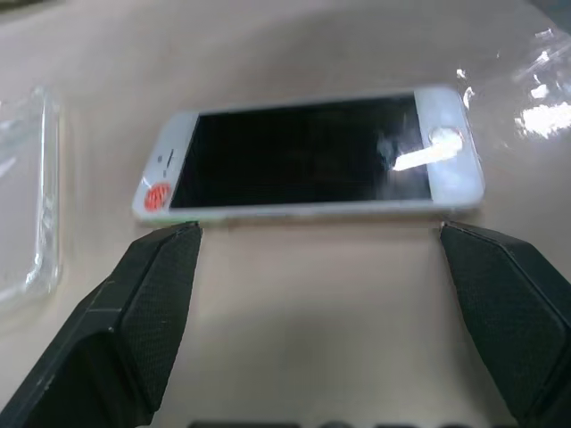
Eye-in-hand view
Assuming grippers parked at each side edge of the image and the closer one picks things up, will the left gripper pick up the white smartphone? Format: JSON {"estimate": "no"}
Should the camera swing right or left to bring the white smartphone toward the centre of the view? Format: JSON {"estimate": "right"}
